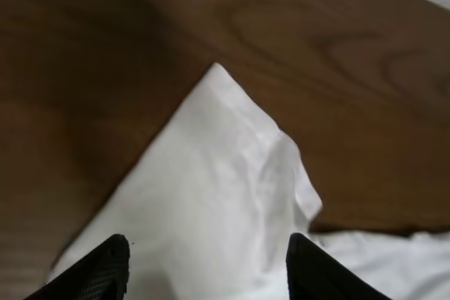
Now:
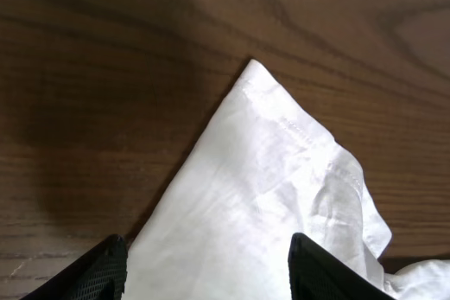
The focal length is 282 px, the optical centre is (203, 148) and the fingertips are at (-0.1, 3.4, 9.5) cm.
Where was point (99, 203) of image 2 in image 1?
[91, 158]
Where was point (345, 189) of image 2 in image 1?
[284, 163]
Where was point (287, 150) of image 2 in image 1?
[240, 130]
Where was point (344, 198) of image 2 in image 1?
[283, 170]
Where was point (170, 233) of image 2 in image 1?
[144, 184]
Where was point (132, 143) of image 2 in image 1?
[122, 114]
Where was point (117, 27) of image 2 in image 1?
[115, 34]
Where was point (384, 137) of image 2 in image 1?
[313, 125]
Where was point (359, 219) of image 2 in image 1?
[294, 186]
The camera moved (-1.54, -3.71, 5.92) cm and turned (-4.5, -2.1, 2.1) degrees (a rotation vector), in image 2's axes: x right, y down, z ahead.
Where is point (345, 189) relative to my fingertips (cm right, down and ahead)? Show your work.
Same point in image 1: (284, 163)
Lens distortion: small
With the camera's turn undone = (284, 163) rotated by (4.5, 2.1, -2.1) degrees = (295, 138)
Shift in y = 138 - 189 = -51 px
Pixels from centre = 138 - 148 = -10 px
Depth = (focal length * move down - pixels from centre * move ahead) / shift = (282 * (-3.71) - (-10) * 5.92) / (-51) = (-1046.22 - (-59.2)) / (-51) = -987.02 / (-51) = 19.4 cm
Right of the camera = (x - centre x) * depth / focal length = (345 - 203) * 19.4 / 282 = 9.8 cm
Down from the camera = (y - centre y) * depth / focal length = (189 - 148) * 19.4 / 282 = 2.8 cm
Offset = (right, down, depth) - fingertips = (9.8, 2.8, 19.4) - (-0.1, 3.4, 9.5) = (9.9, -0.6, 9.9) cm
Would closing now pinch that exact spot? no
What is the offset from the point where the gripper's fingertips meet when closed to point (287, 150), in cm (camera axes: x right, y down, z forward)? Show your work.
Same point in image 1: (240, 130)
Lens distortion: small
With the camera's turn undone = (240, 130) rotated by (4.5, 2.1, -2.1) degrees = (250, 106)
Shift in y = 106 - 150 = -44 px
Pixels from centre = 106 - 148 = -42 px
Depth = (focal length * move down - pixels from centre * move ahead) / shift = (282 * (-3.71) - (-42) * 5.92) / (-44) = (-1046.22 - (-248.64)) / (-44) = -797.58 / (-44) = 18.1 cm
Right of the camera = (x - centre x) * depth / focal length = (287 - 203) * 18.1 / 282 = 5.4 cm
Down from the camera = (y - centre y) * depth / focal length = (150 - 148) * 18.1 / 282 = 0.1 cm
Offset = (right, down, depth) - fingertips = (5.4, 0.1, 18.1) - (-0.1, 3.4, 9.5) = (5.5, -3.3, 8.6) cm
Would closing now pinch that exact spot? no
